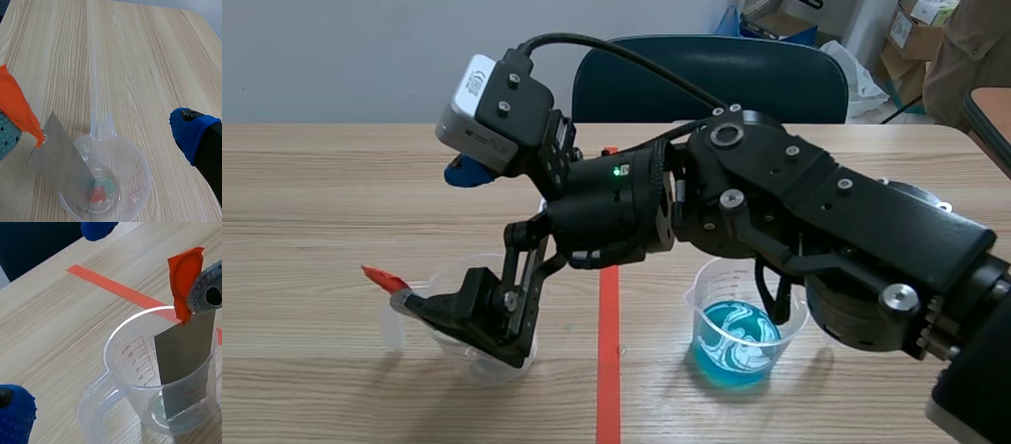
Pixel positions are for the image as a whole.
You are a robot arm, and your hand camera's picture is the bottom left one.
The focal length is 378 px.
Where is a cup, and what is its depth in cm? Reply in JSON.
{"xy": [143, 401], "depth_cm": 30.5}
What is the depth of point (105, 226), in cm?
25.4
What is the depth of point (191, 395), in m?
0.31
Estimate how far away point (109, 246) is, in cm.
61.2
